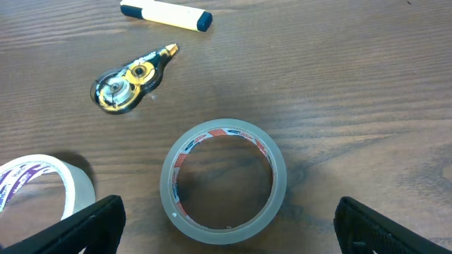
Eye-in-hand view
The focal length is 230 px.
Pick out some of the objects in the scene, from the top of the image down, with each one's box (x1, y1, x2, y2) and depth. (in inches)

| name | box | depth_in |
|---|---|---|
| white marker | [120, 0, 213, 32] | 9.9 |
| gray tape roll | [160, 119, 287, 244] | 7.1 |
| white tape roll | [0, 155, 95, 220] | 6.6 |

